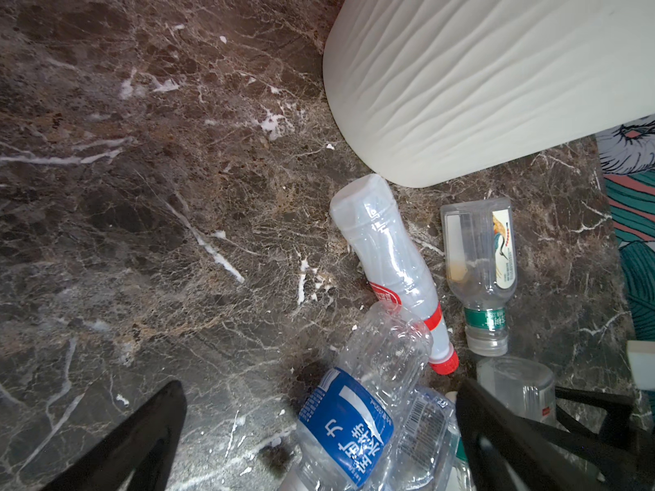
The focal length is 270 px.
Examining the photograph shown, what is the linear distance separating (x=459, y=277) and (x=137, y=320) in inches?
12.20

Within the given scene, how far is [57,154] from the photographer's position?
18.5 centimetres

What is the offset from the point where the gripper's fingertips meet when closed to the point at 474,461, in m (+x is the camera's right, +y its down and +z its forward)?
(0.049, 0.016, -0.007)

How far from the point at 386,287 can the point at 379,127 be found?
136 mm

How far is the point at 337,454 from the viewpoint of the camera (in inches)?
7.40

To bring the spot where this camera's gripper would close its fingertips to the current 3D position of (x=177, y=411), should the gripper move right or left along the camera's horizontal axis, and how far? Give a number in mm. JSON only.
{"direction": "left", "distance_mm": 46}

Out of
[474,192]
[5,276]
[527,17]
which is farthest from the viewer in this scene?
[474,192]

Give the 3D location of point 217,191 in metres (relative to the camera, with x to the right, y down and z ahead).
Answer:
(-0.094, -0.043, 0.231)

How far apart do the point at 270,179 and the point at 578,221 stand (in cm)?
56.6

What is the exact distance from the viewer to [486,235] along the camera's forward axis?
0.289 metres

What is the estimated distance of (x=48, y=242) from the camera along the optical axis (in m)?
0.177

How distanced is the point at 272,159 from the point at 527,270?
39.9cm

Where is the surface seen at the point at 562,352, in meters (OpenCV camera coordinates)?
(0.353, 0.150, 0.430)

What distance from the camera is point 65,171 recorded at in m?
0.185

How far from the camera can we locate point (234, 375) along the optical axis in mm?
219

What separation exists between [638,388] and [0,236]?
870 millimetres

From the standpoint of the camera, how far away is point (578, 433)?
0.301 metres

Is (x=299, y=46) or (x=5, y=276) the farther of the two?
(x=299, y=46)

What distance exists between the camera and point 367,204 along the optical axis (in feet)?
0.735

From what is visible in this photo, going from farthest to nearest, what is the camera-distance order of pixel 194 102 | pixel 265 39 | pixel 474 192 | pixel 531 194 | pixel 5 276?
1. pixel 531 194
2. pixel 474 192
3. pixel 265 39
4. pixel 194 102
5. pixel 5 276

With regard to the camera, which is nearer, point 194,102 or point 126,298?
point 126,298

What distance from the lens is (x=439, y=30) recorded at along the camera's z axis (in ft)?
0.562

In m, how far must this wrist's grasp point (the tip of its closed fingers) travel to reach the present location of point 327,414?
0.122

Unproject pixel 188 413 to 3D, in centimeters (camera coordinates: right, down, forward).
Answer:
(-10.2, 11.5, 20.2)

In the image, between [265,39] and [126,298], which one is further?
[265,39]

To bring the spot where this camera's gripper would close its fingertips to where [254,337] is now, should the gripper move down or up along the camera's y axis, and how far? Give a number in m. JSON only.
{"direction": "down", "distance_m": 0.023}

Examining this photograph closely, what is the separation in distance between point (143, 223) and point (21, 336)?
9.4 centimetres
